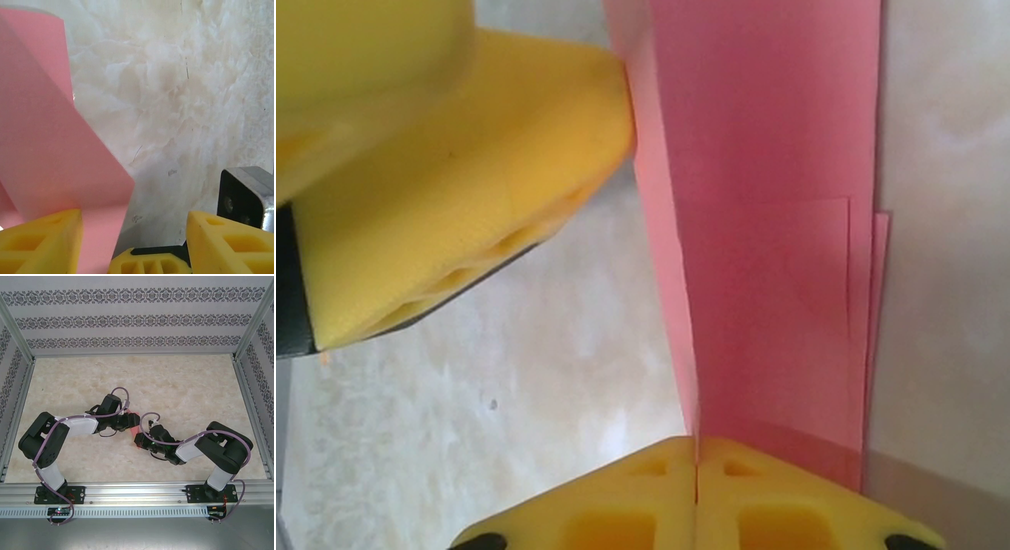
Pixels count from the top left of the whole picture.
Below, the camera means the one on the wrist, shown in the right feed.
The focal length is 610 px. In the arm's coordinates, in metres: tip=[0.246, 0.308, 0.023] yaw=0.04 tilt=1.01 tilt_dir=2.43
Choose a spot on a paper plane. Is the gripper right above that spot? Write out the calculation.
Paper plane: pixel (758, 94)
Spot straight below the gripper: (769, 455)
Gap right in the picture ≈ 0.010 m
Gap up in the picture ≈ 0.059 m
Picture right, in the arm's axes = (cos(yaw), sin(yaw)) = (cos(0.04), sin(0.04)) = (0.999, 0.040)
Picture up, in the arm's axes = (-sin(yaw), cos(yaw)) = (-0.040, 0.999)
Move = gap right * picture right + gap up * picture up = 0.010 * (0.999, 0.040) + 0.059 * (-0.040, 0.999) = (0.008, 0.059) m
Goal = tip + move = (0.246, 0.308) + (0.008, 0.059) = (0.254, 0.367) m
Distance to move = sqrt(0.008^2 + 0.059^2) = 0.060 m
Lined up (within 0.02 m)? 0.060 >= 0.02, so no
